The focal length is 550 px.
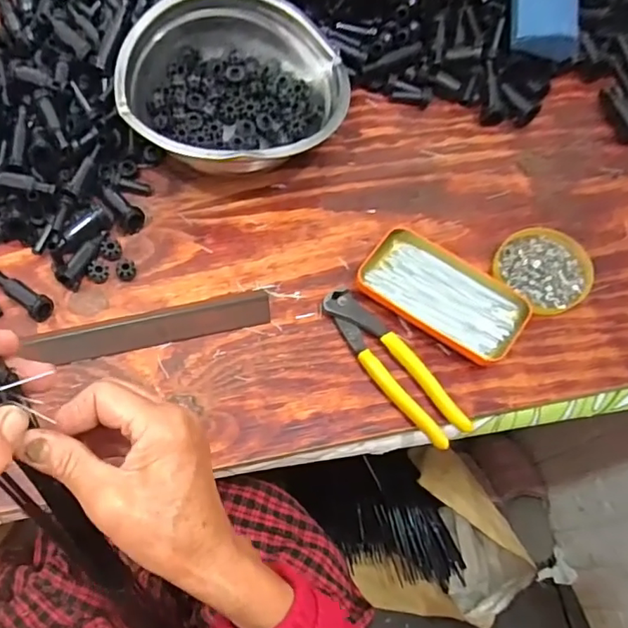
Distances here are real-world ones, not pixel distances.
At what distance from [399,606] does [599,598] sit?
1.261ft

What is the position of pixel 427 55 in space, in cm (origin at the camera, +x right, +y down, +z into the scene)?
(10.1, -25.1, 67.1)

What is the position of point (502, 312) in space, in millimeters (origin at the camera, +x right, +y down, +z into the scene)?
(161, 8, 557)

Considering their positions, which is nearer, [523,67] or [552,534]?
[523,67]

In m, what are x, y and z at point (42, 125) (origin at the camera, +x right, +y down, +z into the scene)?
(-0.263, -0.177, 0.527)

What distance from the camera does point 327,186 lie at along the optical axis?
60.1 centimetres

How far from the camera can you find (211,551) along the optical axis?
252 mm

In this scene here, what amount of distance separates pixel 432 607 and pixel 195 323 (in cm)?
96.5

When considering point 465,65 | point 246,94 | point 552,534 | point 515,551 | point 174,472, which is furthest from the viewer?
point 552,534

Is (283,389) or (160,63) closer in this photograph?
(283,389)

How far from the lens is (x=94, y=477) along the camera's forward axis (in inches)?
9.63

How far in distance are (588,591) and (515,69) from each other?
1016 millimetres

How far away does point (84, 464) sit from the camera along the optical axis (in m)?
0.248

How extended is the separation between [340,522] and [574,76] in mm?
776

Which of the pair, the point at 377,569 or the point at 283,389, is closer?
the point at 283,389

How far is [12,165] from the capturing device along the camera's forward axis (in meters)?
0.513

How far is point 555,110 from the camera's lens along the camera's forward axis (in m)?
0.709

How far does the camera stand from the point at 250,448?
45.2 centimetres

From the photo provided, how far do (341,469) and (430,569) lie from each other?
0.878ft

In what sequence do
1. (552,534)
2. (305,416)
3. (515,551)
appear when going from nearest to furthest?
1. (305,416)
2. (515,551)
3. (552,534)

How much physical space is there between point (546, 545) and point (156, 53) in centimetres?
122.4

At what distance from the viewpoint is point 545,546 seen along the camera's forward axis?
1.270 metres

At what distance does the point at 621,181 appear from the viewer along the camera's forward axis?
0.667 metres
